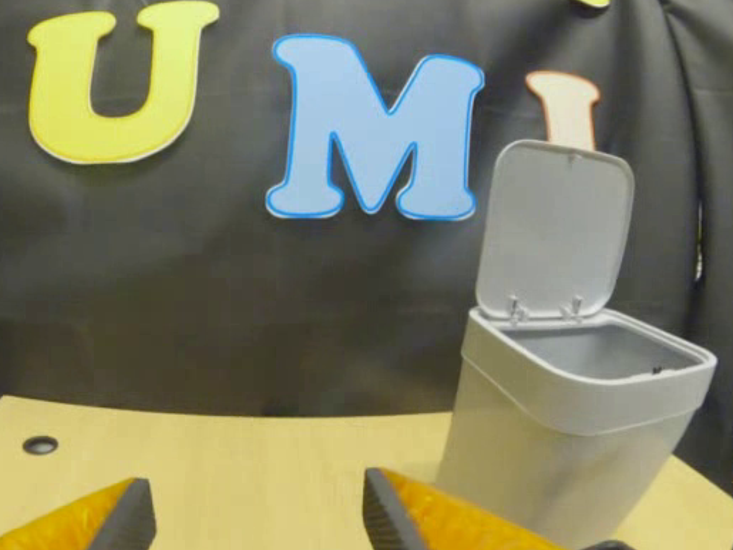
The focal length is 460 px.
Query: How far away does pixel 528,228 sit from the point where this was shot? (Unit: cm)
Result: 49.3 cm.
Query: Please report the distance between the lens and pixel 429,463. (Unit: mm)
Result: 633 mm.
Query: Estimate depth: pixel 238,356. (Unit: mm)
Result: 655 mm.
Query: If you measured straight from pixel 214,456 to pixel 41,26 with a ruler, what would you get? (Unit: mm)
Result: 783 mm.
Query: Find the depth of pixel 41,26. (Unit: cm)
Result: 45.4 cm.
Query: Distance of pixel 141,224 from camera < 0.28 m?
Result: No.
